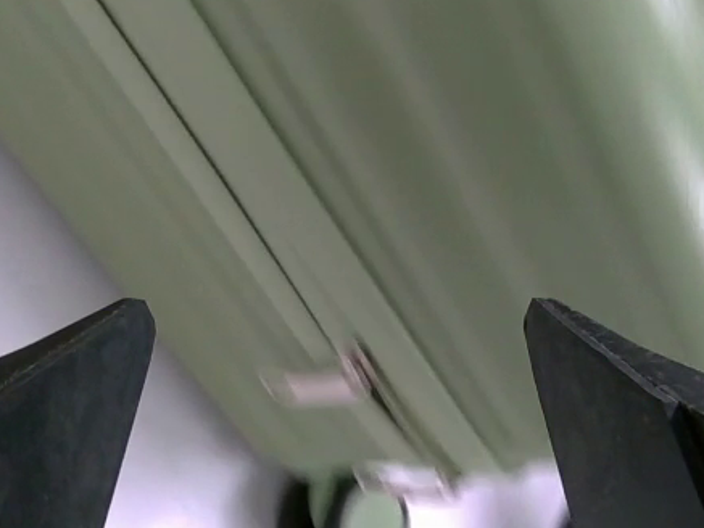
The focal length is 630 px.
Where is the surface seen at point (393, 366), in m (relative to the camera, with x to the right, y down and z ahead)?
(0.015, 0.037, 0.229)

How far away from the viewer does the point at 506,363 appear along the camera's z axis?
21.0cm

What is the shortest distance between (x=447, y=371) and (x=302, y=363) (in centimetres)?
5.8

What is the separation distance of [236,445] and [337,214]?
0.18 meters

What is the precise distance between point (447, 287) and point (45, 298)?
179 millimetres

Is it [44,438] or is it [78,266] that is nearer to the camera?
[44,438]

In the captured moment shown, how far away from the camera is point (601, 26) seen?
141mm

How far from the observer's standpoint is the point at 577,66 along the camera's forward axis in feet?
0.47

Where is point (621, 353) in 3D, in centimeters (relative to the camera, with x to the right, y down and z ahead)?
(4.5, 1.5, 10.4)

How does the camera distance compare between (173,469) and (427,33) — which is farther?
(173,469)

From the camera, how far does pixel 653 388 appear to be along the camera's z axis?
0.09 m

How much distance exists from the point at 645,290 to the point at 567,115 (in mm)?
56

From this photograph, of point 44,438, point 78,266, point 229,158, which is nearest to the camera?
point 44,438

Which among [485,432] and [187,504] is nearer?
[485,432]

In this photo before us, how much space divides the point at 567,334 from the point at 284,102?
0.347ft

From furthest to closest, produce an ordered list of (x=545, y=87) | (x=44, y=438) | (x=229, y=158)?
(x=229, y=158), (x=545, y=87), (x=44, y=438)

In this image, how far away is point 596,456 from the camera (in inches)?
4.27

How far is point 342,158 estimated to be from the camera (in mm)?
186

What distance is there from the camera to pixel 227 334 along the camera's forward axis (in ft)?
0.85

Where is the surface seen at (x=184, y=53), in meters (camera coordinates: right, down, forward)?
(-0.050, -0.063, 0.187)

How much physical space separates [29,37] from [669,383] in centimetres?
21.2

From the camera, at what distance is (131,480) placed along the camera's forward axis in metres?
0.29

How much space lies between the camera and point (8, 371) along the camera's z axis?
0.10 metres
